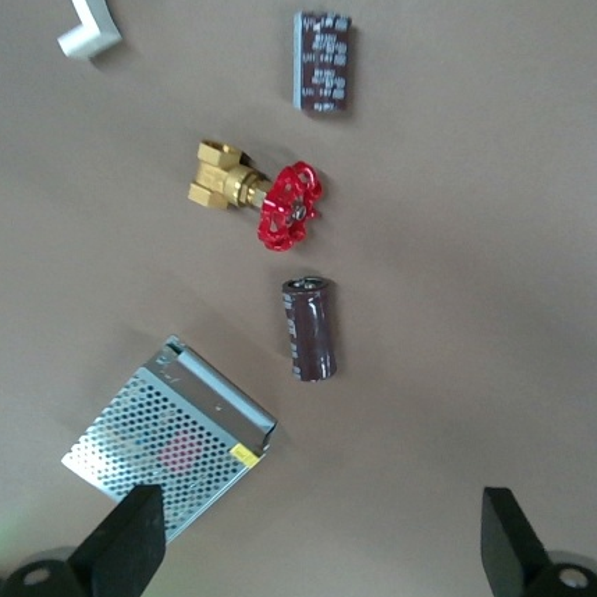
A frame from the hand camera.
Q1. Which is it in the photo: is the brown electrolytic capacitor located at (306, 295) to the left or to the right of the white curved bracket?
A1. right

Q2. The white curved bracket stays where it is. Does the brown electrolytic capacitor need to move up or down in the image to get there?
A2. up

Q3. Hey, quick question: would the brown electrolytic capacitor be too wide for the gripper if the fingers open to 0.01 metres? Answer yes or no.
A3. yes

